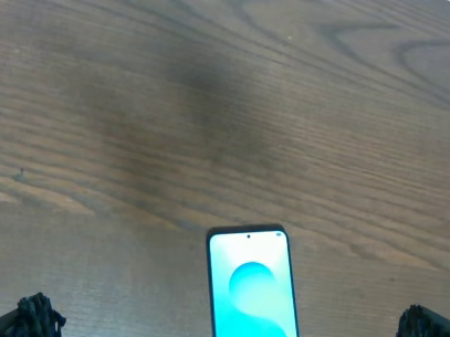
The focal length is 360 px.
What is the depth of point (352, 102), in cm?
39.2
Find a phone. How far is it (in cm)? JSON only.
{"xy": [252, 296], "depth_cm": 31.2}
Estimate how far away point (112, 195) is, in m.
0.312
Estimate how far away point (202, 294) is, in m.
0.311
